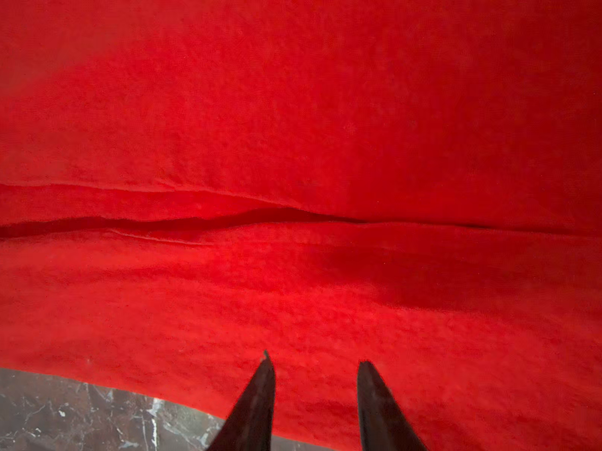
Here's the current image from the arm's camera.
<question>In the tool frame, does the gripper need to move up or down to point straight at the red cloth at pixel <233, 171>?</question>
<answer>up</answer>
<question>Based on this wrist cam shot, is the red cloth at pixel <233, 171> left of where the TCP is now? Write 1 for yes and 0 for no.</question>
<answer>1</answer>
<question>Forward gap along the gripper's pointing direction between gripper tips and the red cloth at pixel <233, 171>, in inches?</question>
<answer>2.4</answer>
